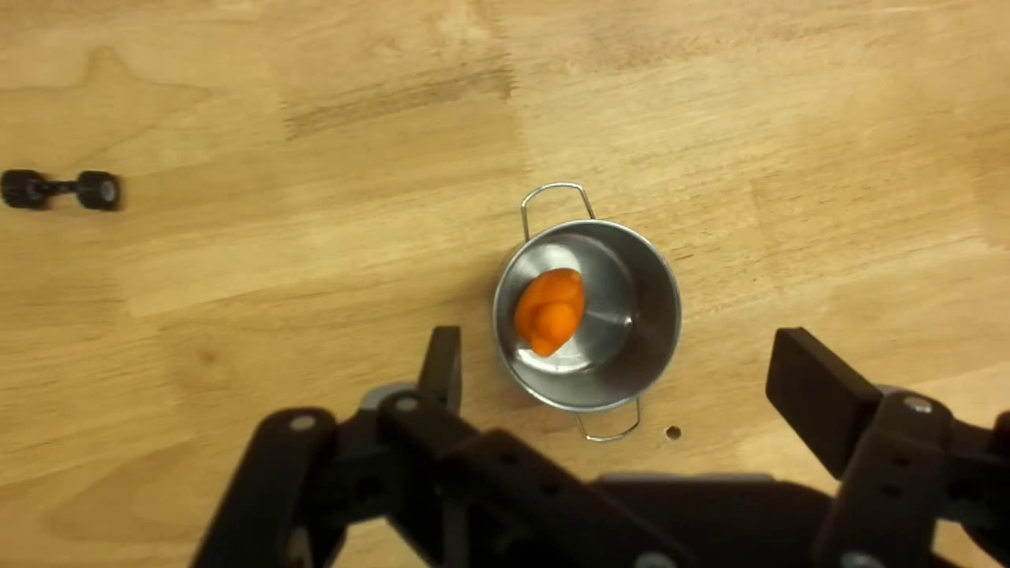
(1) Write the position of the orange rubber duck relative to the camera as x, y, z, in cm, using the axes x right, y down, z forward.
Solution: (2.1, 1.3, 29.8)
